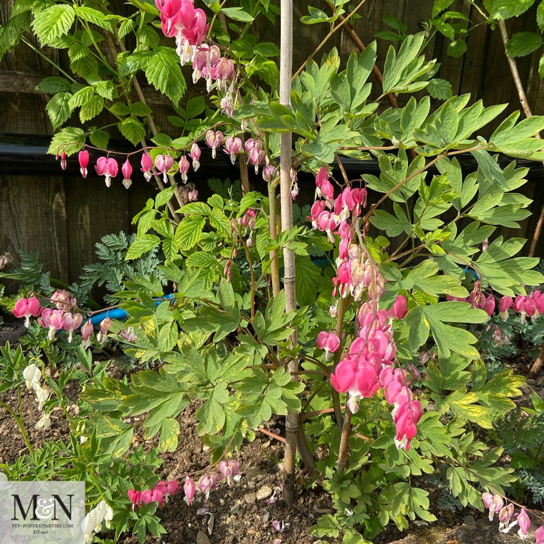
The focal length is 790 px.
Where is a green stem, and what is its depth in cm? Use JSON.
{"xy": [48, 59], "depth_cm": 86.0}
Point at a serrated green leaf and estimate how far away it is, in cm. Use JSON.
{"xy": [166, 73], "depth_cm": 79.4}
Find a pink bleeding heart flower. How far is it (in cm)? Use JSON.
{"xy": [407, 423], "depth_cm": 53.6}
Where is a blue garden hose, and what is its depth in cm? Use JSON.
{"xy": [123, 313], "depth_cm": 96.1}
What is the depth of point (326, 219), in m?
0.626
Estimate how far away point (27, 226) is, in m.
0.982
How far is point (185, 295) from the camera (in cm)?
65.5
